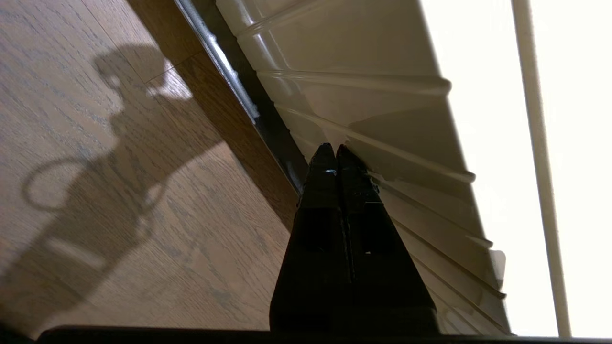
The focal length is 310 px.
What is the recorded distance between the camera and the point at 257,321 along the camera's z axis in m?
0.586

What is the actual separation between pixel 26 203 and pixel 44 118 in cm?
11.2

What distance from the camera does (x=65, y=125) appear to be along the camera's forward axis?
0.377 meters

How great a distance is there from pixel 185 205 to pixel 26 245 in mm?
200

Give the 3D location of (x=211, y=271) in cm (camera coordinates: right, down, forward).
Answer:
(-16.1, 16.4, 51.5)

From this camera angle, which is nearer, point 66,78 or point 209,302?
point 66,78

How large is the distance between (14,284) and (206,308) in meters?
0.264

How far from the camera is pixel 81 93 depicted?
37.4cm

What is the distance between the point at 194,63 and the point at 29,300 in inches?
15.52

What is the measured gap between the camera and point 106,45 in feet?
1.213

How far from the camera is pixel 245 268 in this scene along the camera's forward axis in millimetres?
540

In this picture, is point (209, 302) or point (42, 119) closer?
point (42, 119)

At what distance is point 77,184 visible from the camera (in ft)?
1.313

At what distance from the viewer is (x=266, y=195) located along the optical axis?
0.513 m

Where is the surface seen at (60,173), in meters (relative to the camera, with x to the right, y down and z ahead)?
(-0.316, 0.000, 0.389)

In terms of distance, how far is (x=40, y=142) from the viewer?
0.373 metres

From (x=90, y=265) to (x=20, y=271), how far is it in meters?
0.076

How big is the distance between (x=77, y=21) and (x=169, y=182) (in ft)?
0.727

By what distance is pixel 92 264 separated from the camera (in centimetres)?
43.6

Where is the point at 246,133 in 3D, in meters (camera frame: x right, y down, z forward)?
(-0.092, -0.061, 0.467)
